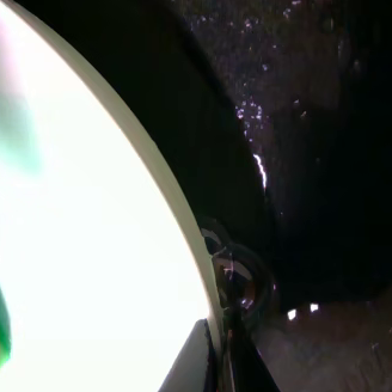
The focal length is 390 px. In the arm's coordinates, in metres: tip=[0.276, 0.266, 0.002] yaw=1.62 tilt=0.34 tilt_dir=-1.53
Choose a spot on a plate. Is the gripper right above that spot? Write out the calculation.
Plate: pixel (98, 222)
Where the gripper would land: (224, 326)
Offset right in the image ≈ -0.035 m
Offset up in the image ≈ 0.026 m
Image right, in the arm's axes = (cos(yaw), sin(yaw)) = (cos(1.62), sin(1.62)) = (-0.049, 0.999)
Image up, in the arm's axes = (-sin(yaw), cos(yaw)) = (-0.999, -0.049)
Move = offset right × image right + offset up × image up = -0.035 × (-0.049, 0.999) + 0.026 × (-0.999, -0.049) = (-0.024, -0.036) m
New position = tip + move = (0.276, 0.266) + (-0.024, -0.036) = (0.252, 0.230) m
Distance to move = √((-0.024)² + (-0.036)²) = 0.043 m
Lined up (within 0.02 m)? 0.043 ≥ 0.02, so no
